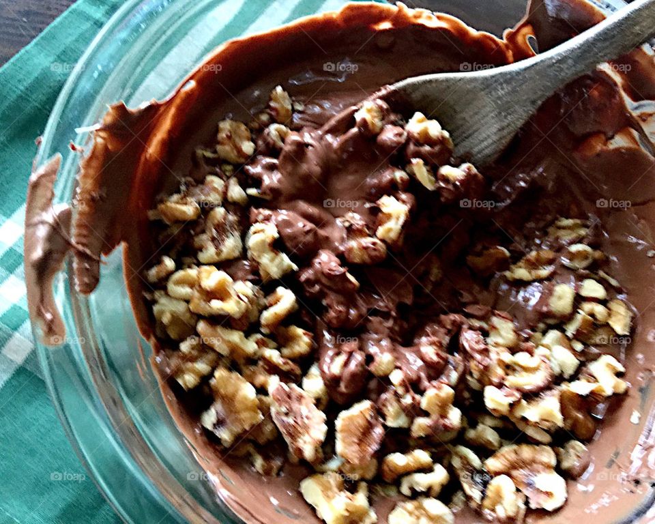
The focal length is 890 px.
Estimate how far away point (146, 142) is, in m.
0.29
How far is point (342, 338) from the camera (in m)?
0.28
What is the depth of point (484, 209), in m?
0.30
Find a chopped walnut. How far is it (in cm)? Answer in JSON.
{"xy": [298, 421], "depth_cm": 26.7}
